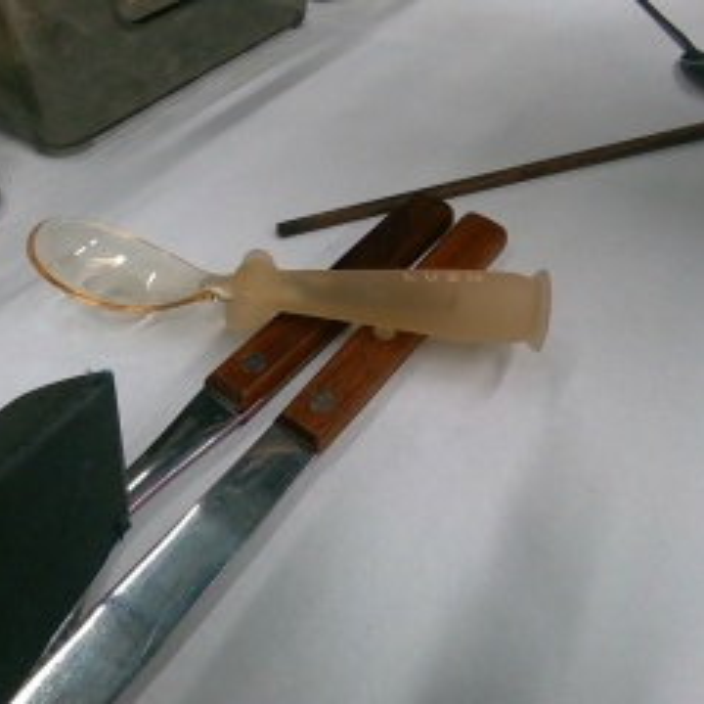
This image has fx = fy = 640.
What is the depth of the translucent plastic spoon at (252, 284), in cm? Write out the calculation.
Real span ≈ 12.6 cm
Opposite edges: (31, 260), (547, 316)
Span in the image = √((547 − 31)² + (316 − 260)²) = 519 px
Depth = focal length × real span / span in the image = 640 × 12.6 / 519 = 15.5 cm
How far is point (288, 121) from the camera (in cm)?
24.1
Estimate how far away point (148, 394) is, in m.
0.16
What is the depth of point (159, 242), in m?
0.19
